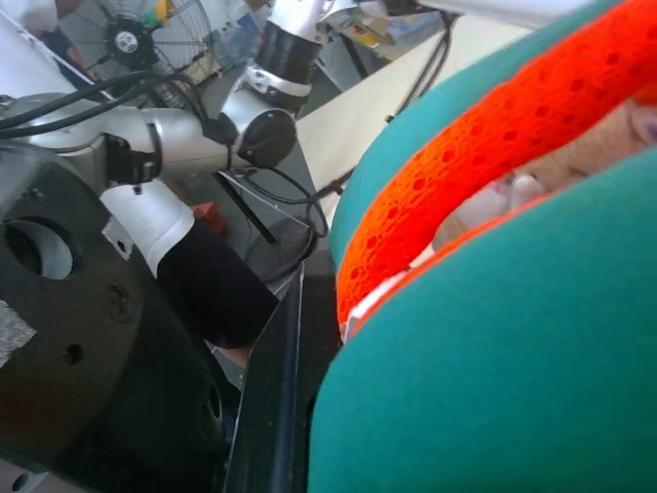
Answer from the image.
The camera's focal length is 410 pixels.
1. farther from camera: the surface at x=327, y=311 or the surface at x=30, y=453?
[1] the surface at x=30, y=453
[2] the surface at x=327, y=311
[1] the surface at x=30, y=453
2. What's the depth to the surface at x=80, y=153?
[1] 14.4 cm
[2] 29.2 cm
[2] 29.2 cm
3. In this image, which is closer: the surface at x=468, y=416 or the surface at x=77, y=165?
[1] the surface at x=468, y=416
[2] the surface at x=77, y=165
[1] the surface at x=468, y=416
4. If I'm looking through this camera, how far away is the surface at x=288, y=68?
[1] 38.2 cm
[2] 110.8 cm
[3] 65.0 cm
[1] 38.2 cm
